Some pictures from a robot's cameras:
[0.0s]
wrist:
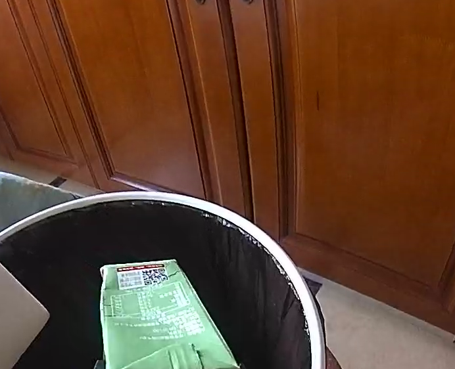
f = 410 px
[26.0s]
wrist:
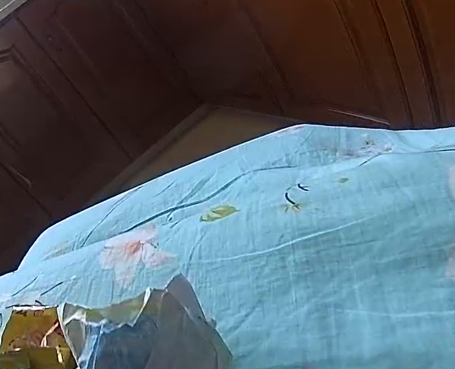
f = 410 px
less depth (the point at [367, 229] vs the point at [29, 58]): the point at [367, 229]
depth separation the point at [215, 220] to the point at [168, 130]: 1206 mm
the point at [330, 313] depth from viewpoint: 161 mm
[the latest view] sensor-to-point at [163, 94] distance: 1404 mm
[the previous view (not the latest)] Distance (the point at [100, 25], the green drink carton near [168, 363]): 691 mm
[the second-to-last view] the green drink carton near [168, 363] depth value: 86 mm
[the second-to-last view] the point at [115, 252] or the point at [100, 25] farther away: the point at [100, 25]
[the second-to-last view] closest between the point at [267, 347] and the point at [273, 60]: the point at [267, 347]
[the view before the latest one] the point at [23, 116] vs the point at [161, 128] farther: the point at [23, 116]
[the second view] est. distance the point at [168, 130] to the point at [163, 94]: 137 mm
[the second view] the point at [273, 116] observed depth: 1211 mm
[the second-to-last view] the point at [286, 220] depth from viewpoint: 699 mm
